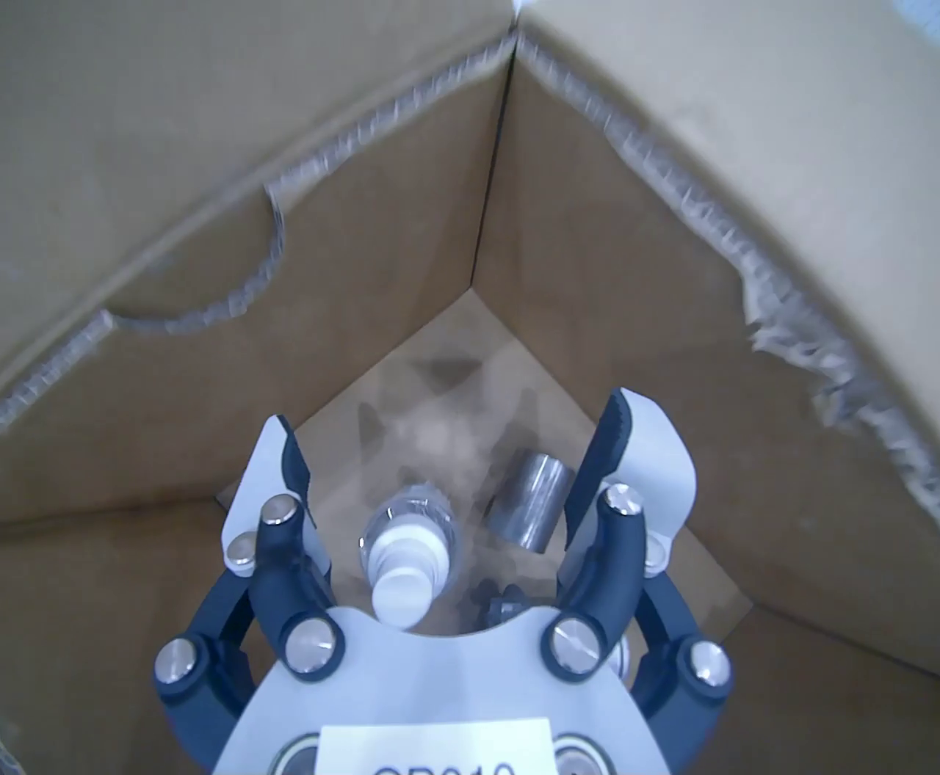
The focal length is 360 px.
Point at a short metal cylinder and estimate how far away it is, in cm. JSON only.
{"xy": [530, 500], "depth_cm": 19.6}
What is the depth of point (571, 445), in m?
0.234
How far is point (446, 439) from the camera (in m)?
0.230
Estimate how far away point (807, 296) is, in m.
0.088
